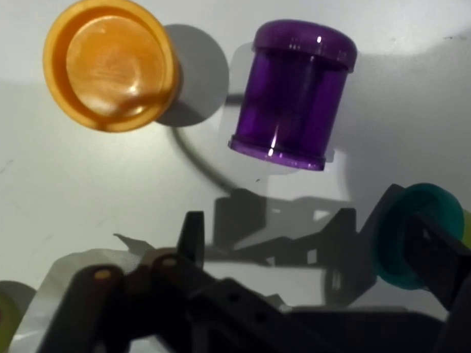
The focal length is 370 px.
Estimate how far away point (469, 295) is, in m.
0.09
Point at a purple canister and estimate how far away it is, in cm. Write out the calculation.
Position in the image: (305, 59)
Endpoints: (274, 162), (312, 22)
Size in pixels = sqrt((312 - 274)^2 + (162 - 22)^2) = 145 px
Real size: about 5.6 cm
Depth = focal length * real size / size in pixels = 370 * 5.6 / 145 = 14.3 cm
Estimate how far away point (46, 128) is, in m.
0.20
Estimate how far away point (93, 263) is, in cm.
19.5
